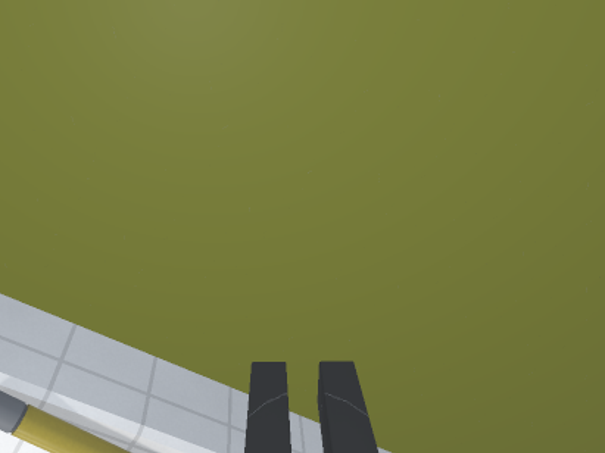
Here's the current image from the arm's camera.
The depth at the spot at pixel (64,274) is 116.5 centimetres.
Comparing how far the spot at pixel (337,221) and the spot at pixel (133,96) are from the camera, the farther is the spot at pixel (337,221).
The range from the camera to the spot at pixel (295,369) is 135.4 centimetres.
Along the camera's viewing axis, the spot at pixel (290,6) is 93.7 centimetres out.
Relative to the camera, the spot at pixel (424,56) sits at a depth of 100.4 centimetres.
